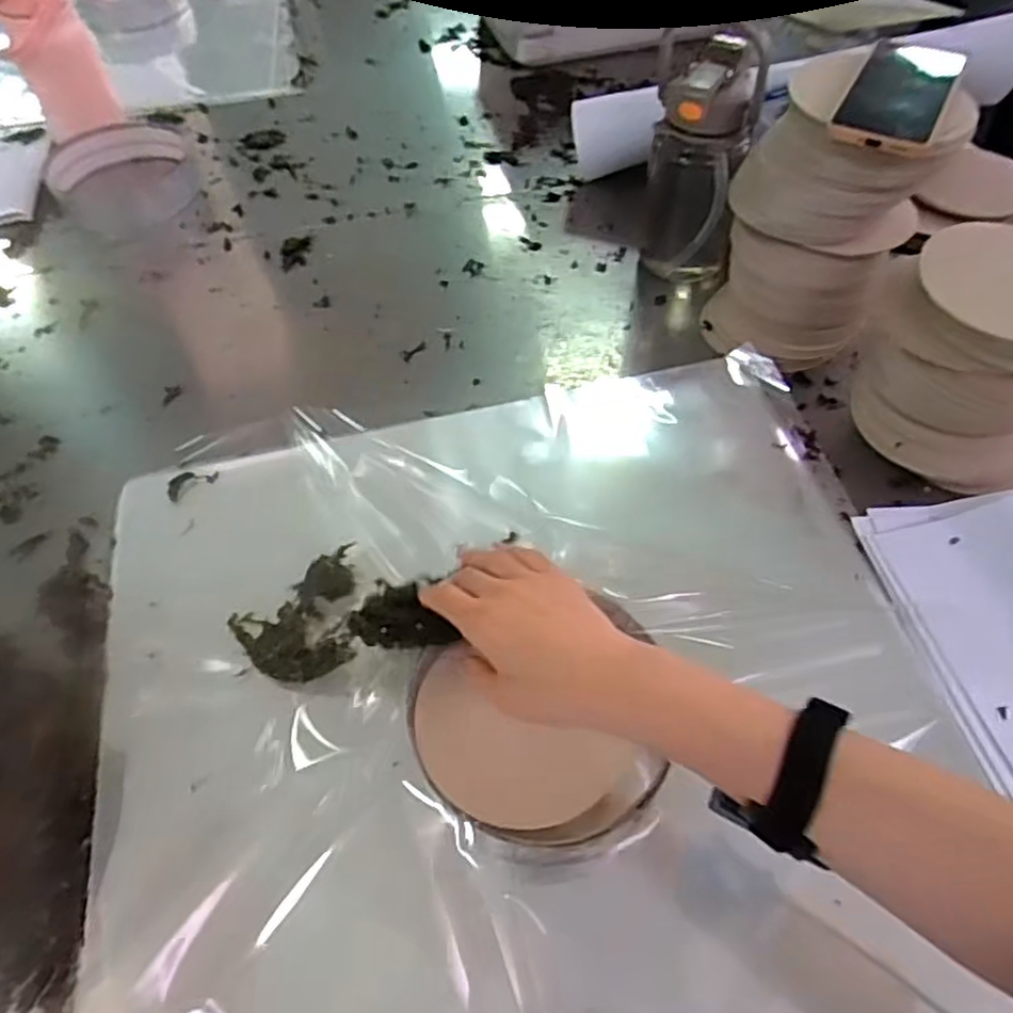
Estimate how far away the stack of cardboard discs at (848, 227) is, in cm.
70.3
